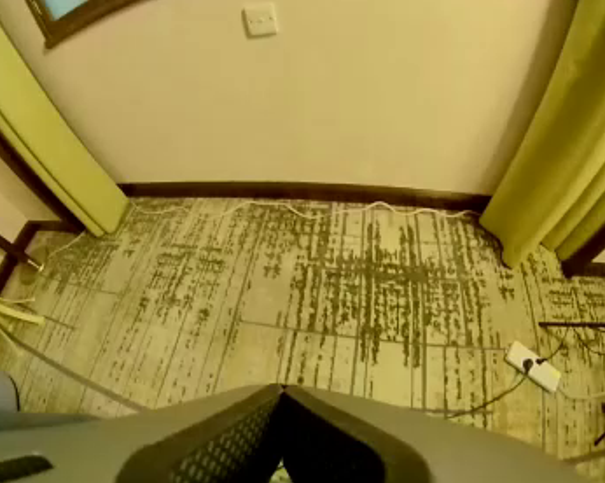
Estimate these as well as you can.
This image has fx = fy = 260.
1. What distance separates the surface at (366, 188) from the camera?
112 cm
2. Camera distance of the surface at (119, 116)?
94 cm
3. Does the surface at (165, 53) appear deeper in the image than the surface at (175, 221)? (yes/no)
no
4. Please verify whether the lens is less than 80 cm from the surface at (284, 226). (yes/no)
no
